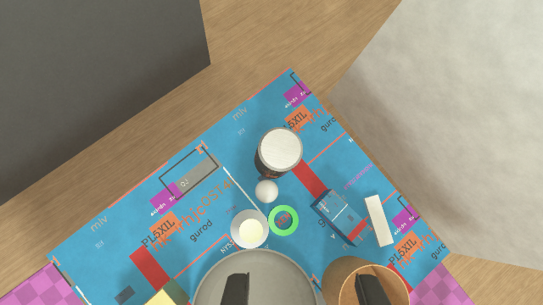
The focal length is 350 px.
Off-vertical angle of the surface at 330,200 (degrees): 89
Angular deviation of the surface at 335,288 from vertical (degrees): 0
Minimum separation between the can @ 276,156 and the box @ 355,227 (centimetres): 7
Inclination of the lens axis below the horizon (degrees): 79
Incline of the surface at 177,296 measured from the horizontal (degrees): 90
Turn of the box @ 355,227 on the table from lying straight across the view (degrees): 45
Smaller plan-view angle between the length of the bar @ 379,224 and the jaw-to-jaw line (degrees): 73
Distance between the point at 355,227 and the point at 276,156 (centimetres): 19
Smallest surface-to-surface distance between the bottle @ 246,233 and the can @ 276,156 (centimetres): 6
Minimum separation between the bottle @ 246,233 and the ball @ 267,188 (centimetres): 2
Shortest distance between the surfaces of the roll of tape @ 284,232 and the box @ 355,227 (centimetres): 3
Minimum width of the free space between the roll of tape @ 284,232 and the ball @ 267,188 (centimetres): 1
